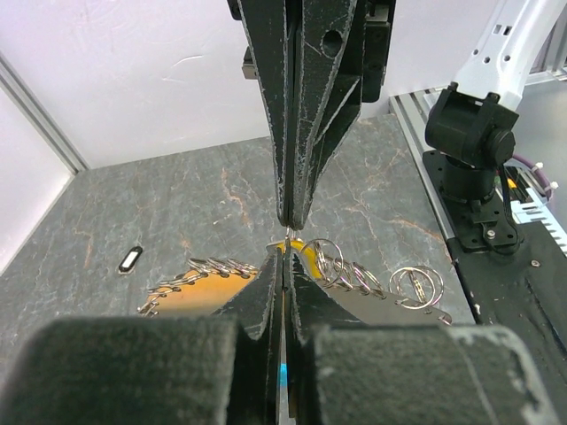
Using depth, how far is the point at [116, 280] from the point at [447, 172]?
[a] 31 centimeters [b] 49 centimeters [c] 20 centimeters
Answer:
b
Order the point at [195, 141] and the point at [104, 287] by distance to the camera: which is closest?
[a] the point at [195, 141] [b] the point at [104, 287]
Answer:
b
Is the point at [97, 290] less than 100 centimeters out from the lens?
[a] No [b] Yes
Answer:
b
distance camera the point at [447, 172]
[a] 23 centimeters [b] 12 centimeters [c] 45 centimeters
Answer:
c
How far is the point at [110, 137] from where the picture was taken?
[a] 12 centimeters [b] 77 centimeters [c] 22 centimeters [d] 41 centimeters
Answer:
b
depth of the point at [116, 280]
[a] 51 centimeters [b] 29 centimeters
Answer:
a
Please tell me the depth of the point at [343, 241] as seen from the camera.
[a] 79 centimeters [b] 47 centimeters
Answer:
b
